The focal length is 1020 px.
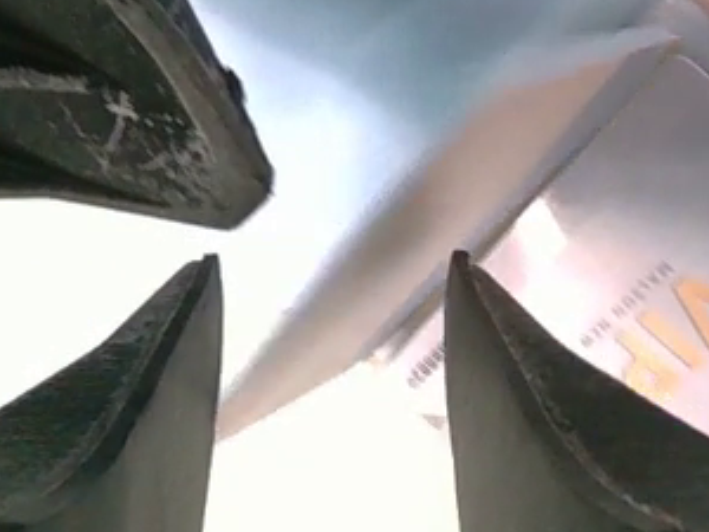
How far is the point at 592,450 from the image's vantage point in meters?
0.08

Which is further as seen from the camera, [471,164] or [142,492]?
[471,164]

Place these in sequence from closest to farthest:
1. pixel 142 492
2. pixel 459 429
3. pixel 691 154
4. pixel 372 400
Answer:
1. pixel 142 492
2. pixel 459 429
3. pixel 691 154
4. pixel 372 400

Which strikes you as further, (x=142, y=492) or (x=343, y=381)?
(x=343, y=381)

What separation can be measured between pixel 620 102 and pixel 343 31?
0.149 ft

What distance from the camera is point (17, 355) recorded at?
0.26 meters

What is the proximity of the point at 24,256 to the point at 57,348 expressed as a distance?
27mm

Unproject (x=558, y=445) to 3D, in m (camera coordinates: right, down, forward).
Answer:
(0.016, 0.014, 0.084)

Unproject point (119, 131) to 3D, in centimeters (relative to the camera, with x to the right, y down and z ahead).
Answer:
(-3.0, -1.7, 12.7)

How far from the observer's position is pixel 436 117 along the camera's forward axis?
0.540 ft

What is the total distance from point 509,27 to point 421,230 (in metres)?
0.04

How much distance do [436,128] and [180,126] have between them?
0.172 ft

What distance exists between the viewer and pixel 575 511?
0.227 feet

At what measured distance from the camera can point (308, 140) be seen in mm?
172

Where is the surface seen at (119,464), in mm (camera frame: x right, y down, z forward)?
(-18, 15, 79)

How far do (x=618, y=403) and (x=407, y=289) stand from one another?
0.330 ft

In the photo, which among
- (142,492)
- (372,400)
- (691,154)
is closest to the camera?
(142,492)

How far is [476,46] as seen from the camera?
15.7cm

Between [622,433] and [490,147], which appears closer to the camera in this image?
[622,433]

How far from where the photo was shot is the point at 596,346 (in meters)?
0.18

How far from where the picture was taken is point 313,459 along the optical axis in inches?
9.41

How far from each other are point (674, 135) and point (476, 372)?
6.8 centimetres

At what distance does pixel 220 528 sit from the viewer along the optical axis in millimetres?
266
